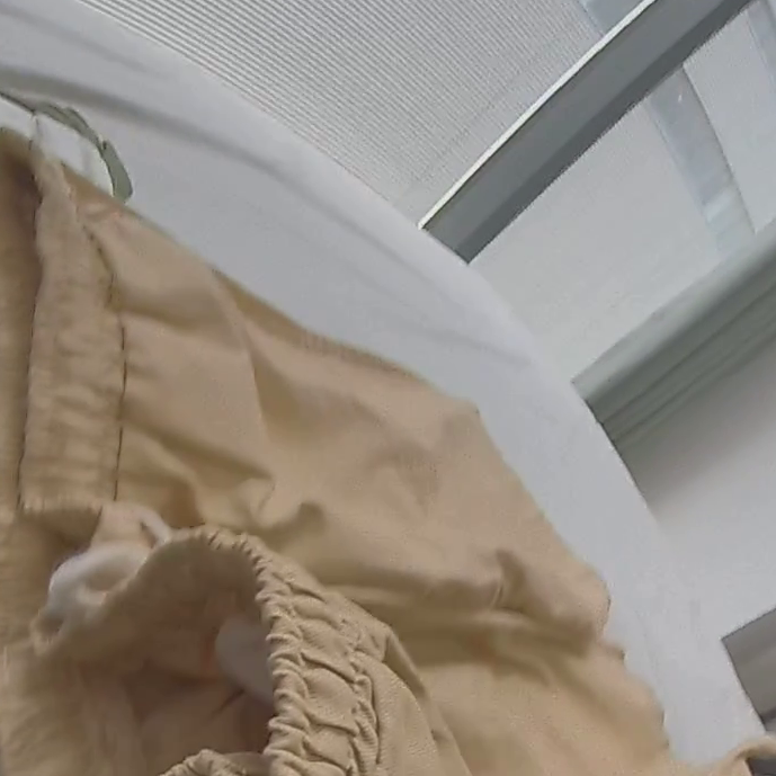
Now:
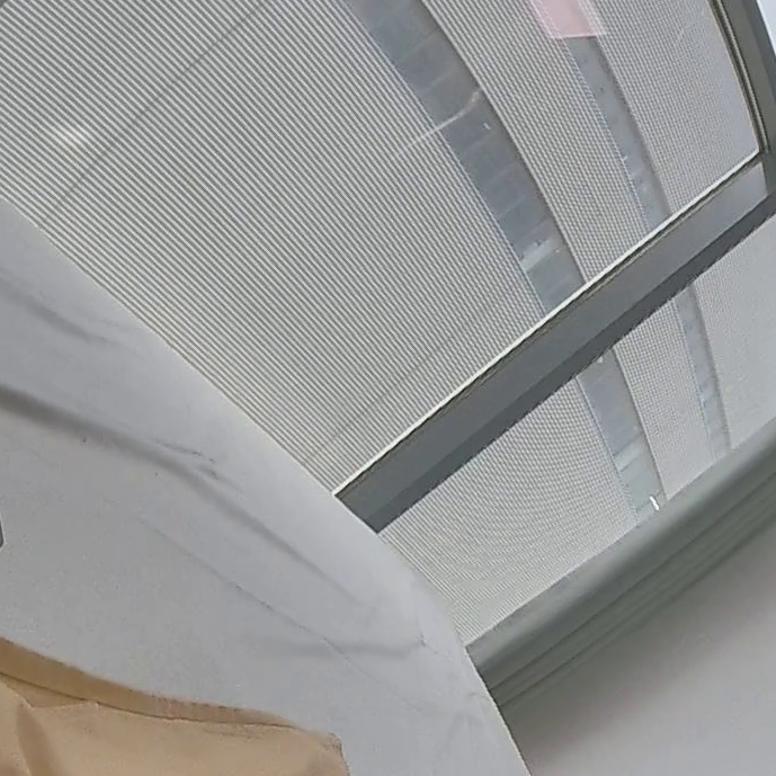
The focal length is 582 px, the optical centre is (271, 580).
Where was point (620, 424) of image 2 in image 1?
[699, 152]
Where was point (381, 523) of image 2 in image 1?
[464, 256]
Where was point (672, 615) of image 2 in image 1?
[774, 352]
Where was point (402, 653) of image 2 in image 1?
[514, 362]
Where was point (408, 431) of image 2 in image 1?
[483, 158]
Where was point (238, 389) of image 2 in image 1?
[298, 129]
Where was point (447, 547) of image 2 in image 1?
[537, 280]
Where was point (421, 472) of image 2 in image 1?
[503, 198]
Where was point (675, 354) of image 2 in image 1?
[754, 72]
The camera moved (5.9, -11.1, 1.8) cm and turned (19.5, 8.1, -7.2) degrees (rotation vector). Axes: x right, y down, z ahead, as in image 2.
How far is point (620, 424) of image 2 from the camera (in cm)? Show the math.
Match in image 1: (699, 152)
Lens distortion: too large to triangulate
Estimated depth ≈ 145.5 cm
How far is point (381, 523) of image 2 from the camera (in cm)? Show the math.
Match in image 1: (464, 256)
Lens distortion: too large to triangulate
Estimated depth ≈ 151.6 cm
